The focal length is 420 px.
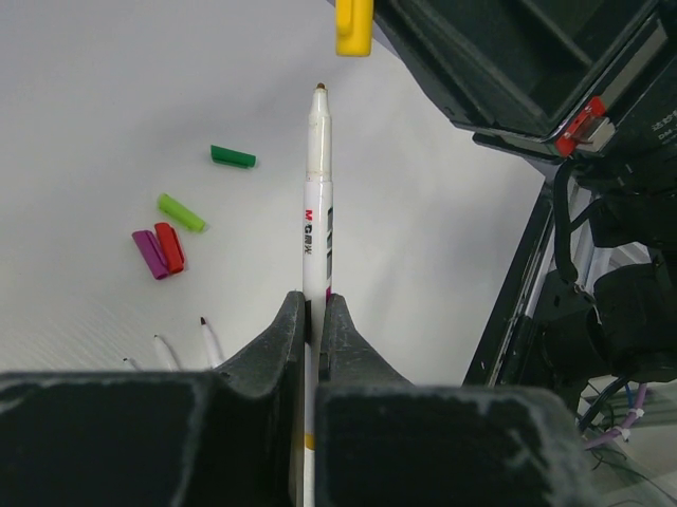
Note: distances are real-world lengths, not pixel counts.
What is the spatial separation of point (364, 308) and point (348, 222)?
0.089 meters

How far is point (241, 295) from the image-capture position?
1.097 feet

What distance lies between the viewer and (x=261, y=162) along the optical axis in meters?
0.400

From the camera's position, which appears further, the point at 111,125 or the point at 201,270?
the point at 111,125

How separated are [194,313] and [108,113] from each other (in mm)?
199

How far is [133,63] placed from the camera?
1.296ft

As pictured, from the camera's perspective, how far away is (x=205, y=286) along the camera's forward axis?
326 mm

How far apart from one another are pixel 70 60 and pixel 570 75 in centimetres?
41.6

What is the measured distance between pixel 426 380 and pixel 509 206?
0.864 ft

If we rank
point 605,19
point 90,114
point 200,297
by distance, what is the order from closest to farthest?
point 605,19
point 200,297
point 90,114

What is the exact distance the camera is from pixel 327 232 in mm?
138

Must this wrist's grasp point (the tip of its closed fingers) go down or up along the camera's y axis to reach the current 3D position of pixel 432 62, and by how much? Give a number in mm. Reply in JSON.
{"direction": "up", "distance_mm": 83}

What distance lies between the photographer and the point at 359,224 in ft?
1.345

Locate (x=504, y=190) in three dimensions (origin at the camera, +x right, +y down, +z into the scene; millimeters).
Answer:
(211, -83, 521)

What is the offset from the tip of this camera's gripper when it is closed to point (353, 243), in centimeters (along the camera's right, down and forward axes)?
(1.5, -3.1, 24.9)

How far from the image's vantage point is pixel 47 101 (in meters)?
0.345

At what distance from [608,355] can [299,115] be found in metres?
0.372

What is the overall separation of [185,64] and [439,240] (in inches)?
12.55

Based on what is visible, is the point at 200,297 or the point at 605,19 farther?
the point at 200,297

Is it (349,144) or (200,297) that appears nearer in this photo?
(200,297)

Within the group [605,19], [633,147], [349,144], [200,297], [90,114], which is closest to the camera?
[605,19]

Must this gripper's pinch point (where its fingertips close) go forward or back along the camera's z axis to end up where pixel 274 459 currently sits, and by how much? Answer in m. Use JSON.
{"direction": "back", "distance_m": 0.092}

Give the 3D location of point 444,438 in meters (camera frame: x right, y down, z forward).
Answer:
(0.008, 0.014, 0.031)

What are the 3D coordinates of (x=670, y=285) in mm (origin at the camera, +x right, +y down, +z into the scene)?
(180, 16, 221)

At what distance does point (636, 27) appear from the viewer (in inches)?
4.74

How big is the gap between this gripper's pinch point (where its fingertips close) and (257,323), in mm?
194

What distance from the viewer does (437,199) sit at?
1.536ft
